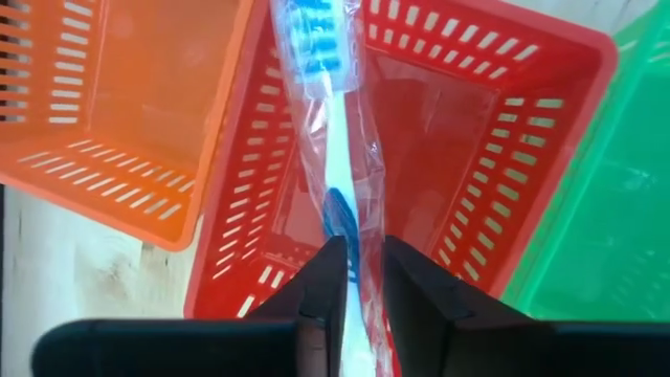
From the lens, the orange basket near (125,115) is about 0.182 m away.
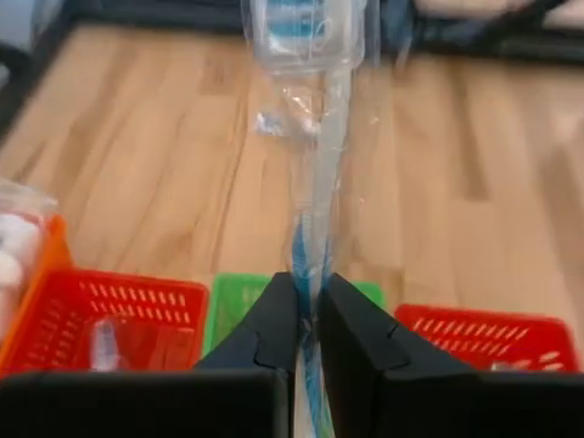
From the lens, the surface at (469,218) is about 0.369 m away.
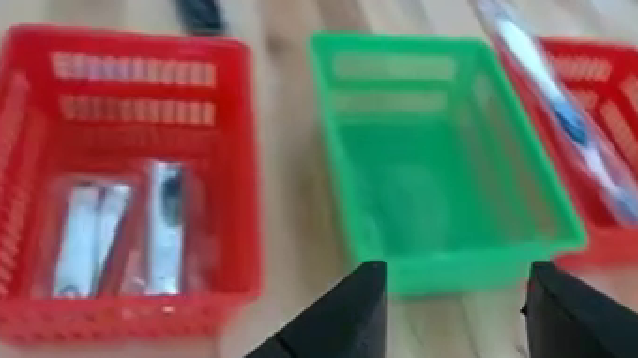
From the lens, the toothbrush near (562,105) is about 0.353 m away.
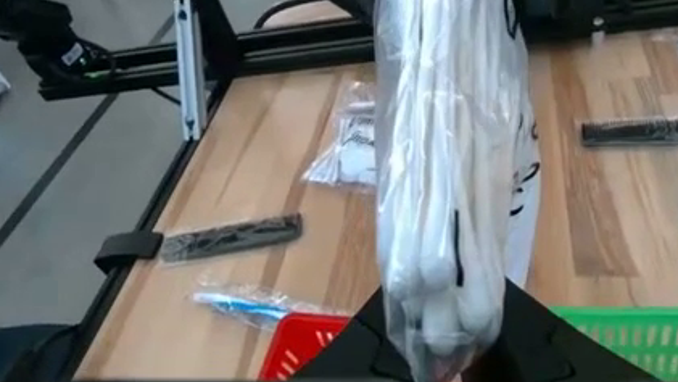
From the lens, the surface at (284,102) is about 0.580 m away.
